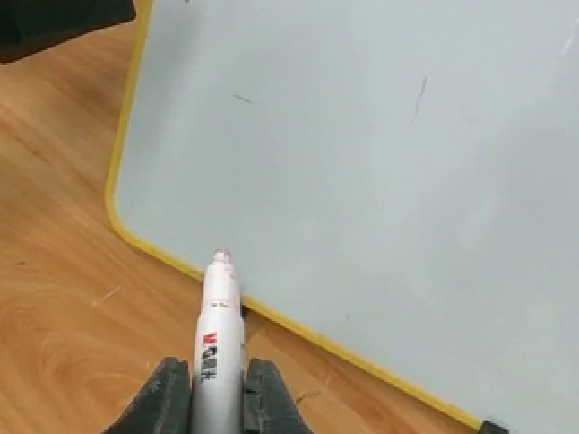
- Which is closer to the camera if you compare the spot at (58, 289) and the spot at (379, 320)? Return JSON.
- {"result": "spot at (379, 320)"}
- How far is the spot at (230, 217) from where the picture was taken in centimetres? Return JSON.
- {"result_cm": 41}
- Which is at less depth: the spot at (314, 70) or the spot at (77, 348)? Return JSON.
- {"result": "spot at (314, 70)"}
- Say the depth of the spot at (158, 104). In centimetres, please. Return JSON.
- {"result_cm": 42}
- How far into the scene is the spot at (533, 190), counting from the camera in centimetres? Return JSON.
- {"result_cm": 35}
- Can you estimate how far the spot at (314, 70) is from the spot at (379, 320) in centimetres? Return JSON.
- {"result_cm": 13}
- How distant is the spot at (158, 104) from the spot at (230, 217) in centimetres? Return JSON.
- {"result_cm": 7}
